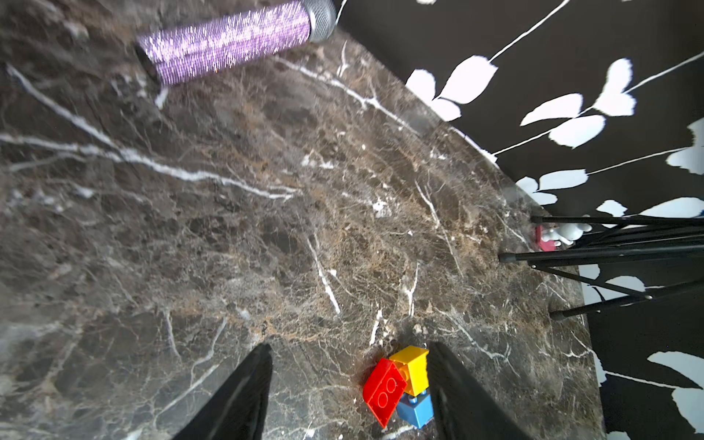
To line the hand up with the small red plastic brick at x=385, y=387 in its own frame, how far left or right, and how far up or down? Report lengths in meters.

0.041 meters right, then 0.181 meters down

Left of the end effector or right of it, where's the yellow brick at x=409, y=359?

Right

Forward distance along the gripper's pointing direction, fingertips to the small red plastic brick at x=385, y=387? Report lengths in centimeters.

9.1 centimeters

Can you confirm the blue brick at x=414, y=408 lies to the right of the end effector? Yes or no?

Yes

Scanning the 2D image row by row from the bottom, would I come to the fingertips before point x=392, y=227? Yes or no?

Yes

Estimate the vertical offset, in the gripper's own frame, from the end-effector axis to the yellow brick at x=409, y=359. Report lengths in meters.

0.174 meters down

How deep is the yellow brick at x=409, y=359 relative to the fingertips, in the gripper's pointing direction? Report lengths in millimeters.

115 millimeters

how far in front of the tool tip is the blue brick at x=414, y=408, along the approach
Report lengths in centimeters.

8.2 centimeters

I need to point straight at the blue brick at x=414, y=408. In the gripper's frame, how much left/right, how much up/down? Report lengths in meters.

0.072 meters right, then 0.201 meters down

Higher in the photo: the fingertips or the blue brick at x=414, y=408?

The fingertips

